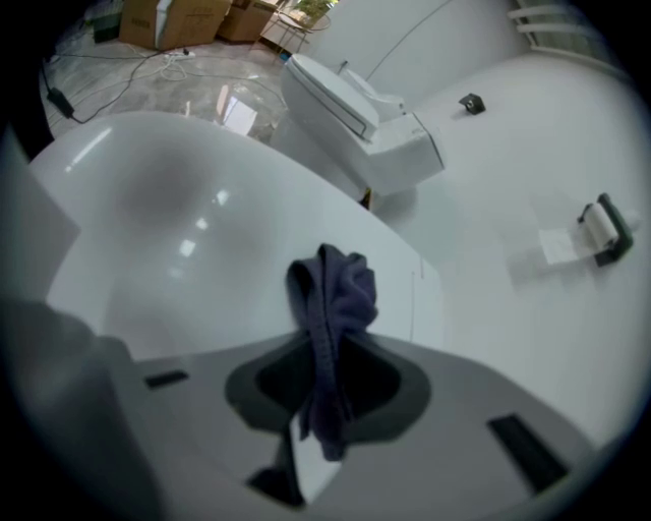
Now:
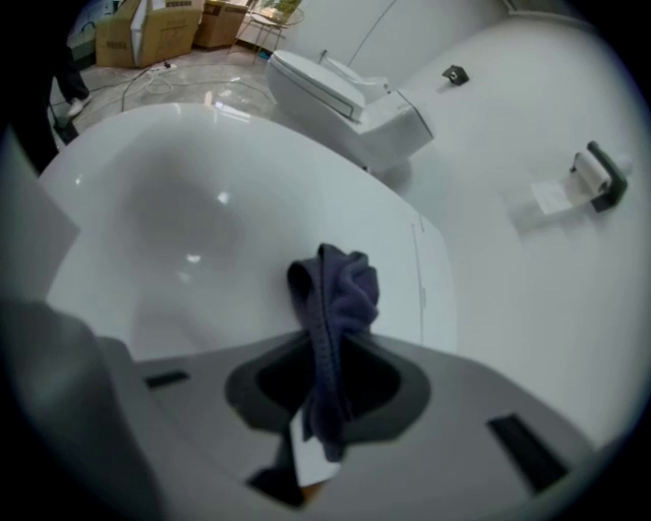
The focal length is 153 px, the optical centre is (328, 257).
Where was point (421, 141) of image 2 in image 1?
[431, 170]
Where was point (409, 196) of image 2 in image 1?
[410, 227]
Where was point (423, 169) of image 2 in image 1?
[428, 197]
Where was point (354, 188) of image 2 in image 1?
[354, 237]
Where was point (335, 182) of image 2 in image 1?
[332, 232]
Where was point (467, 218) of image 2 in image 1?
[467, 257]
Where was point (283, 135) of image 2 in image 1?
[276, 166]
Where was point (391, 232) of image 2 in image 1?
[388, 287]
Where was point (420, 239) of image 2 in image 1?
[418, 288]
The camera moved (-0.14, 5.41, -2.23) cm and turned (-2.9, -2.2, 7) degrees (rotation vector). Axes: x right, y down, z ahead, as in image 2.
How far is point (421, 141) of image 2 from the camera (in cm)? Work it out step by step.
Same point in image 1: (431, 170)
Lens distortion: too large to triangulate
Depth ≈ 44.9 cm
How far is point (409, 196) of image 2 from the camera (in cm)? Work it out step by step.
Same point in image 1: (410, 227)
Lens distortion: too large to triangulate
Depth ≈ 65.0 cm
